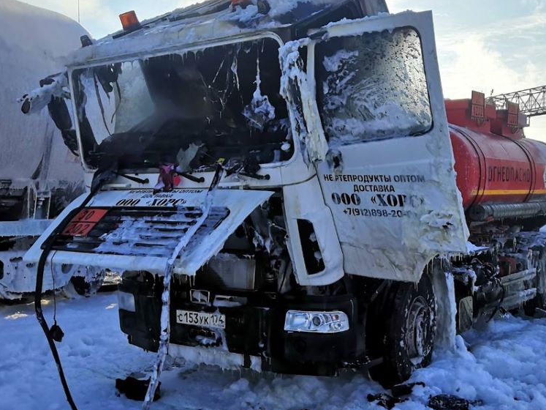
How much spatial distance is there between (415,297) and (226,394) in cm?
171

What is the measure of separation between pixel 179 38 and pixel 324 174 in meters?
1.54

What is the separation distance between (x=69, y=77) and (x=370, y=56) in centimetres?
262

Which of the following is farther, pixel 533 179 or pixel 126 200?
pixel 533 179

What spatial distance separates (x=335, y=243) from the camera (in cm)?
443

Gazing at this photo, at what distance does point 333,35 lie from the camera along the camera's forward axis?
4232 millimetres

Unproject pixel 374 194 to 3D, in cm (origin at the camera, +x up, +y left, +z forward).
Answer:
(7, -71, 429)

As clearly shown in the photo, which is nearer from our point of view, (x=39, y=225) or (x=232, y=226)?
(x=232, y=226)

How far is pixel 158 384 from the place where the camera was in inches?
200

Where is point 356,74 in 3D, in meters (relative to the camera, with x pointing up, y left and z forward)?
(0.91, -0.58, 4.34)

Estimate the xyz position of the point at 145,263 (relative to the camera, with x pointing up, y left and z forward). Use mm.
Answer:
(-358, 772, 3858)

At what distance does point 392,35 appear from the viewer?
14.0 ft

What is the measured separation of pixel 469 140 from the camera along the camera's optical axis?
6317 mm

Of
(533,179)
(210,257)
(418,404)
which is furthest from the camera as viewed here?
(533,179)

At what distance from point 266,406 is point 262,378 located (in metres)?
0.56

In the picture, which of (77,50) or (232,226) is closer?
(232,226)

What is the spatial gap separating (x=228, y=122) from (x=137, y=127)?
898mm

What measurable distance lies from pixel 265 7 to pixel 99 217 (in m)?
1.94

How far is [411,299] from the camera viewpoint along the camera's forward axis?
4.85 metres

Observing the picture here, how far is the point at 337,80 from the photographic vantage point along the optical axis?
4.34 metres

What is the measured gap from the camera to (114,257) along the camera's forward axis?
4068 millimetres

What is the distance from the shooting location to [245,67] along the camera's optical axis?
4766 millimetres

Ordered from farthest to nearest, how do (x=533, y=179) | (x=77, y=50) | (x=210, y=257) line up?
(x=533, y=179) > (x=77, y=50) > (x=210, y=257)
